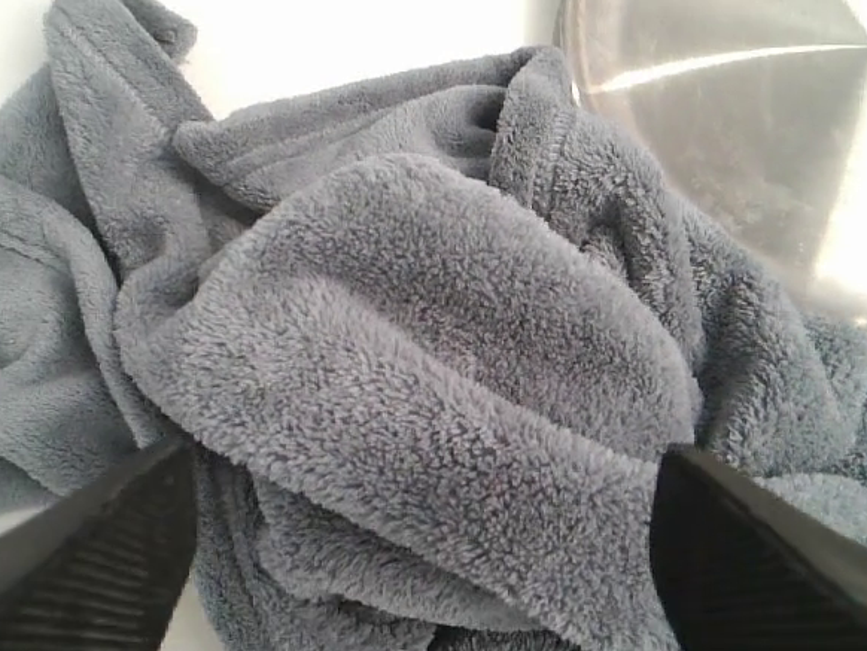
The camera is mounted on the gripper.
For the arm to point straight at the towel at pixel (431, 313), its up/down shift in the gripper's own frame is 1.1 cm up.
The TCP must translate sideways to align with the towel at pixel (431, 313), by 0.4 cm right.
The camera is separated from the towel at pixel (431, 313) by 18.9 cm.
